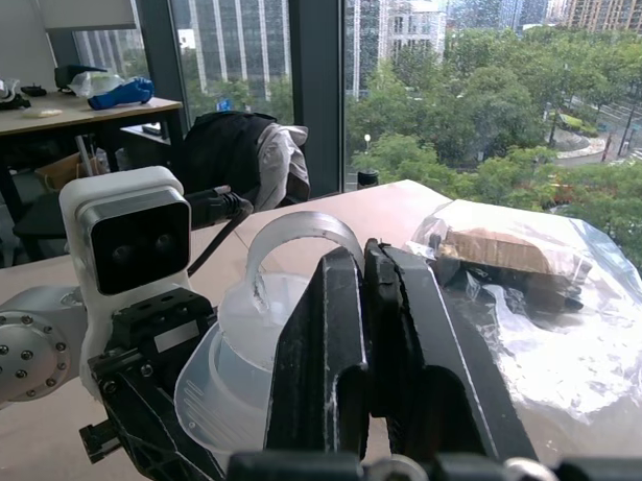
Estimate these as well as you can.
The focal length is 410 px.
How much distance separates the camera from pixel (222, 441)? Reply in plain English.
The scene depth at pixel (222, 441) is 11.7 centimeters.
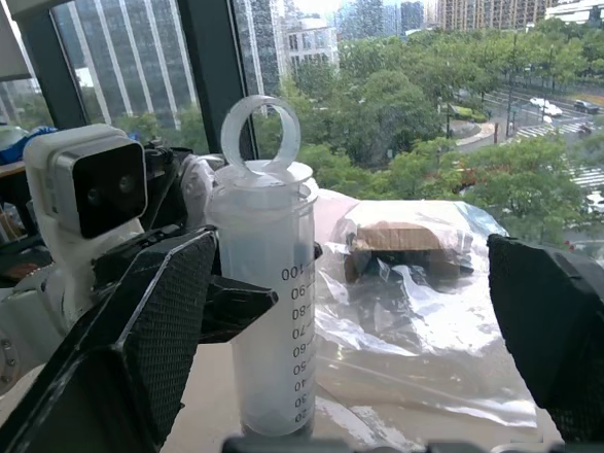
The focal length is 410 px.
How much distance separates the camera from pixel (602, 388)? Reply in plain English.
The scene depth at pixel (602, 388) is 6.2 centimeters.
